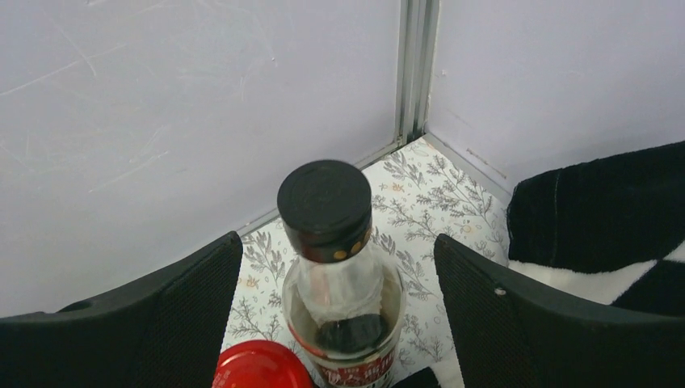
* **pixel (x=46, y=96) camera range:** 24.7 cm.
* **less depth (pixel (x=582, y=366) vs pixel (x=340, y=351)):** Pixel (x=582, y=366).
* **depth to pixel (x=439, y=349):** 31.2 cm.
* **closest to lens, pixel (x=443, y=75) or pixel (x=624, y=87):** Pixel (x=624, y=87).
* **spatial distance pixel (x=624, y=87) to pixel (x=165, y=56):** 36.2 cm.
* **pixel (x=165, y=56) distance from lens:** 27.4 cm.
